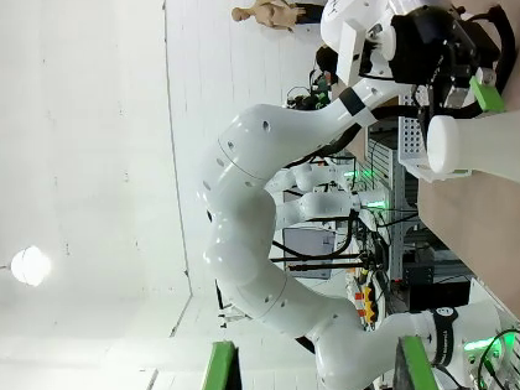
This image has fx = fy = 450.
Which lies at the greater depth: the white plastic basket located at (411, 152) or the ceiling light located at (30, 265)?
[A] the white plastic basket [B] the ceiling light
B
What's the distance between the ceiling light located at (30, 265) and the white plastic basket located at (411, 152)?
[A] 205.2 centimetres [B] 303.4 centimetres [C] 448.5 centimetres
C
